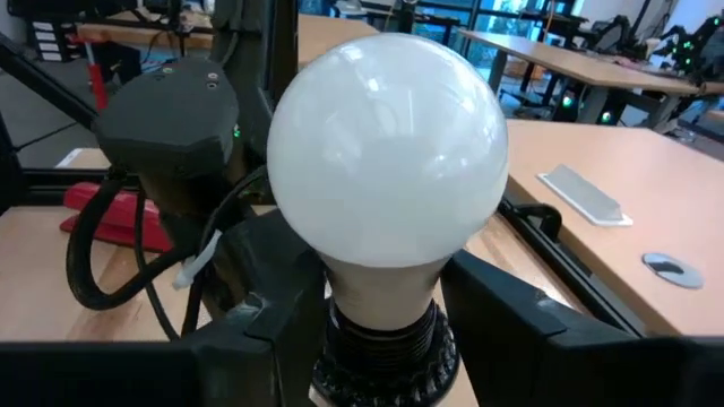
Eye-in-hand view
The surface at [516, 103] and the surface at [372, 192]: which is further from the camera? Answer: surface at [516, 103]
The surface at [335, 123] and the surface at [629, 85]: which is further from the camera? Answer: surface at [629, 85]
The surface at [408, 24] and the white rounded lightbulb near [389, 170]: which is further from the camera? Answer: surface at [408, 24]
The surface at [602, 210] and the surface at [674, 195]: which is further from the camera? Answer: surface at [674, 195]
What distance separates the surface at [372, 192] from the white rounded lightbulb near [389, 170], in mm? Answer: 6
Estimate the real-world distance between the surface at [674, 195] and the surface at [516, 103]. Measure in mm. Answer: 3034
